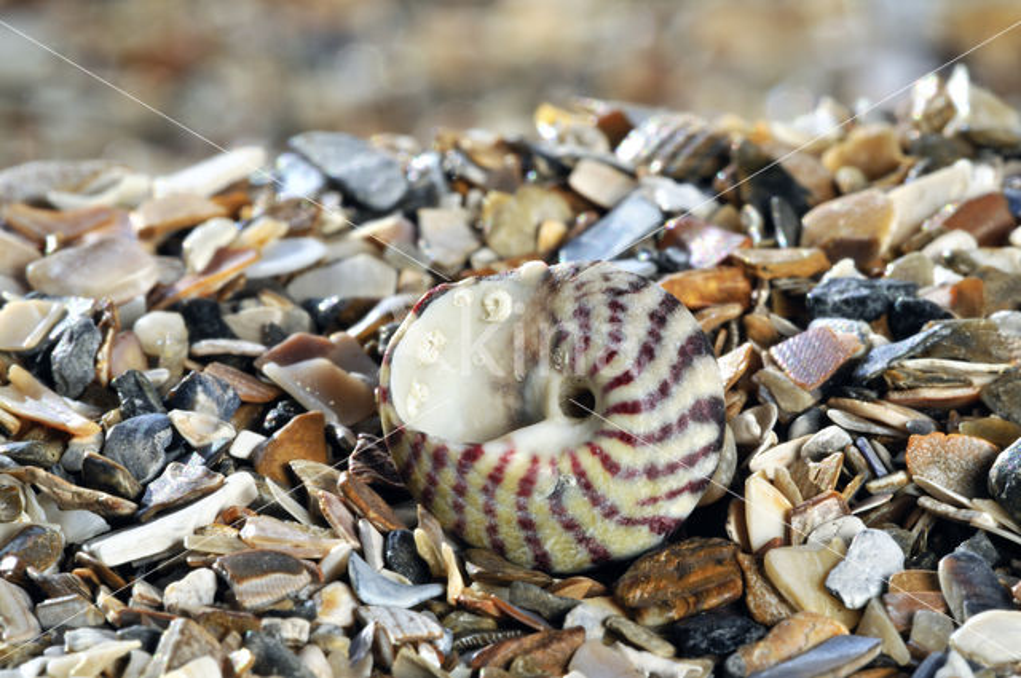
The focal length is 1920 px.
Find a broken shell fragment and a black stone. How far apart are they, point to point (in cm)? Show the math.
Broken shell fragment: at (552, 410), depth ~ 8.5 cm
Black stone: at (354, 168), depth ~ 11.8 cm
Gap across the image ~ 1.8 cm
Depth gap = 11.8 - 8.5 = 3.3 cm
Total distance = sqrt(gap across the image**2 + depth gap**2) = sqrt(1.8**2 + 3.3**2) = 3.8 cm
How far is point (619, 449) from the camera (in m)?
0.08
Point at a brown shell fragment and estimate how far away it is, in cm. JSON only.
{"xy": [681, 581], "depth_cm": 8.4}
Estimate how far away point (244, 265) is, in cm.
10.8
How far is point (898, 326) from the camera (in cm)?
9.8
